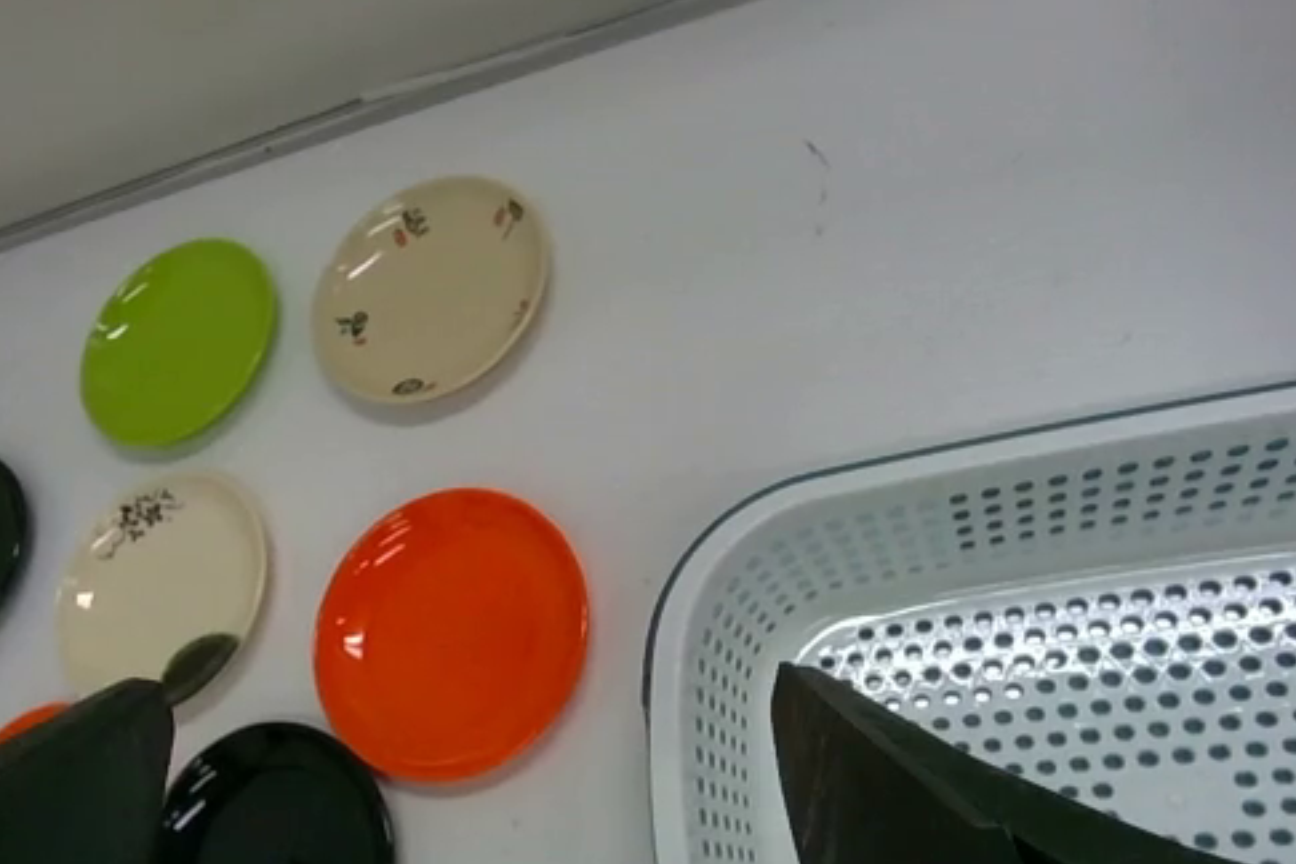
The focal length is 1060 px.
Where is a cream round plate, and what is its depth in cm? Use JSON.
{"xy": [433, 284], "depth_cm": 62.4}
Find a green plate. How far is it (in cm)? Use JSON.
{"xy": [177, 340], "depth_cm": 69.1}
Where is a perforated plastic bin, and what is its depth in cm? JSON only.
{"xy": [1108, 604], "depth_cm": 42.7}
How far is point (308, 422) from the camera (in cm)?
62.7
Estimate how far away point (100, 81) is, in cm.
69.7
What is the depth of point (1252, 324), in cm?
44.4
